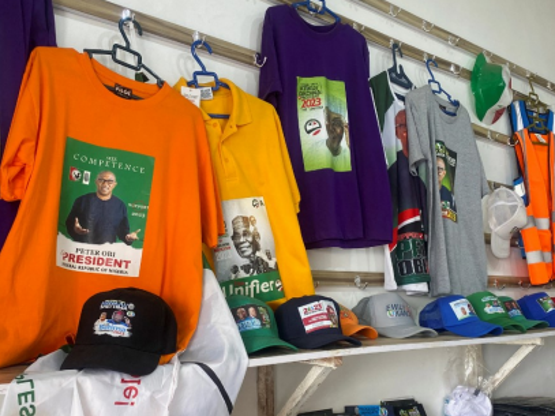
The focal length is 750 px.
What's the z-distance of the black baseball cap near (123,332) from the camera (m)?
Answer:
1.33 m
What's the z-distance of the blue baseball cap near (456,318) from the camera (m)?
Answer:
2.08 m
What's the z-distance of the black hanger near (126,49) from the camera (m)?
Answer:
1.73 m
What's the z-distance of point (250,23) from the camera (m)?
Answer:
2.07 m
